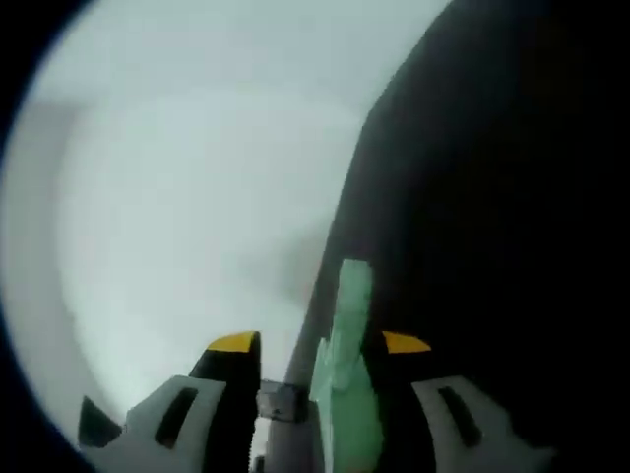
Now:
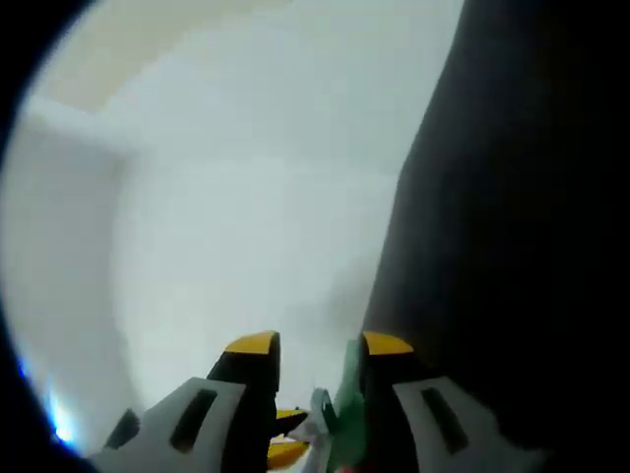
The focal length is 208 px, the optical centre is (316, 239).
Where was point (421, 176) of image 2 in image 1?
[411, 92]
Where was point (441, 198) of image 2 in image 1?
[452, 89]
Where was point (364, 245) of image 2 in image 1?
[322, 186]
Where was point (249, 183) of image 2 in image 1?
[200, 118]
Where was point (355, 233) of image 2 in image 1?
[313, 172]
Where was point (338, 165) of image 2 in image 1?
[300, 100]
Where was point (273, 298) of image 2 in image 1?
[217, 245]
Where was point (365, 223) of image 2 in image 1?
[324, 162]
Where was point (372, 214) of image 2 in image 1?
[333, 153]
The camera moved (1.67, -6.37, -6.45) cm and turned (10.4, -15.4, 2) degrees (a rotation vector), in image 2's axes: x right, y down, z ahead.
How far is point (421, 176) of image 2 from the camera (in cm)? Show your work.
Match in image 1: (411, 92)
Lens distortion: too large to triangulate
Depth ≈ 23.8 cm
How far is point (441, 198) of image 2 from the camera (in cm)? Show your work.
Match in image 1: (452, 89)
Lens distortion: too large to triangulate
Depth ≈ 15.2 cm
